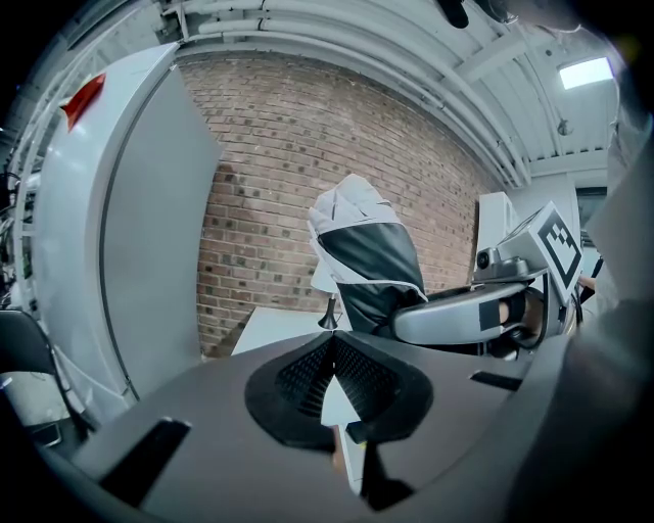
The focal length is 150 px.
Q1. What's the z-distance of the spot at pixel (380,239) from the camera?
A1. 112 millimeters

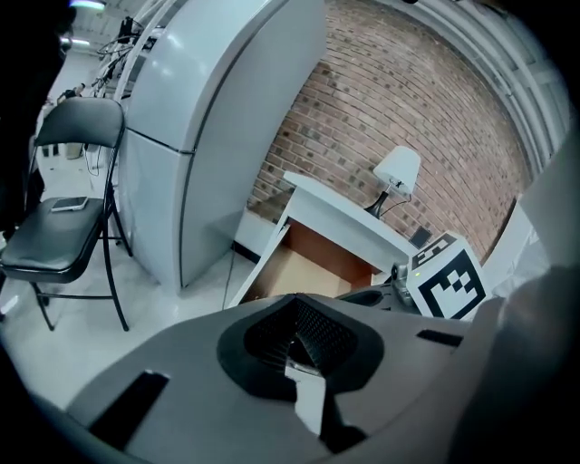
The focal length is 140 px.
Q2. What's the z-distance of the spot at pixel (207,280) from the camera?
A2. 720 millimeters

